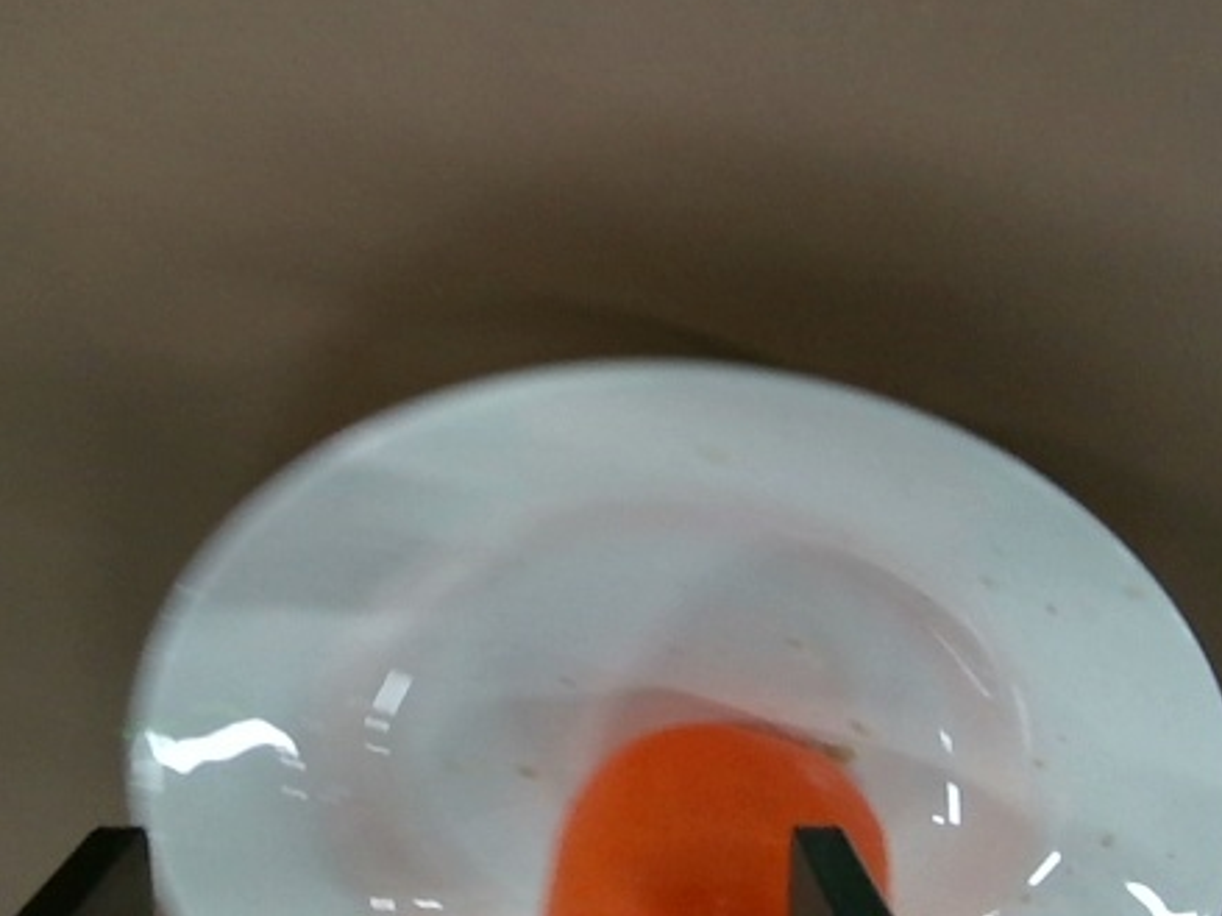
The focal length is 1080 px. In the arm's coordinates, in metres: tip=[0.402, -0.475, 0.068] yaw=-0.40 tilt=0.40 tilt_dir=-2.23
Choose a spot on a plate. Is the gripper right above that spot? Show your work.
Plate: pixel (474, 594)
Spot straight below the gripper: (523, 594)
Error right in the image ≈ -0.010 m
Error up in the image ≈ -0.001 m
Image right, in the arm's axes = (cos(yaw), sin(yaw)) = (cos(-0.40), sin(-0.40)) = (0.921, -0.389)
Image up, in the arm's axes = (-sin(yaw), cos(yaw)) = (0.389, 0.921)
Move = error right × image right + error up × image up = -0.010 × (0.921, -0.389) + (-0.001) × (0.389, 0.921) = (-0.010, 0.003) m
New position = tip + move = (0.402, -0.475) + (-0.010, 0.003) = (0.392, -0.472) m
Length of the move = √((-0.010)² + 0.003²) = 0.010 m
Lined up (within 0.02 m)? 0.010 < 0.02, so yes
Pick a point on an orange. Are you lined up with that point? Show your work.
Orange: pixel (700, 903)
Spot straight below the gripper: (523, 594)
Error right in the image ≈ 0.038 m
Error up in the image ≈ -0.050 m
Image right, in the arm's axes = (cos(yaw), sin(yaw)) = (cos(-0.40), sin(-0.40)) = (0.921, -0.389)
Image up, in the arm's axes = (-sin(yaw), cos(yaw)) = (0.389, 0.921)
Move = error right × image right + error up × image up = 0.038 × (0.921, -0.389) + (-0.050) × (0.389, 0.921) = (0.016, -0.061) m
New position = tip + move = (0.402, -0.475) + (0.016, -0.061) = (0.418, -0.536) m
Length of the move = √(0.016² + (-0.061)²) = 0.063 m
Lined up (within 0.02 m)? 0.063 ≥ 0.02, so no
